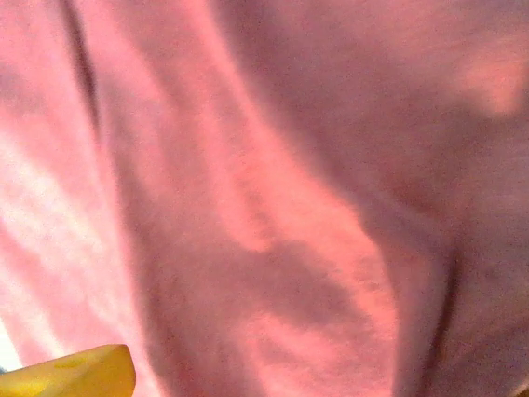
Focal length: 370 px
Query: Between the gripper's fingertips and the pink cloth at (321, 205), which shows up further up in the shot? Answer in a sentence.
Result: In the shot, the pink cloth at (321, 205) appears further up.
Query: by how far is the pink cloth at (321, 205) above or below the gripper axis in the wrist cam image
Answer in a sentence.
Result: According to the wrist camera, the pink cloth sits relative to the claw's center line at 3.5 cm up.
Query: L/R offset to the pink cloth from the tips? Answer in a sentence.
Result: To line the gripper up with the pink cloth, it needs to move 0.4 cm right.
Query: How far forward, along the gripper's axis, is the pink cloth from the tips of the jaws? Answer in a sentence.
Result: For the fingertips to be even with the pink cloth, the arm must advance 1.9 cm.
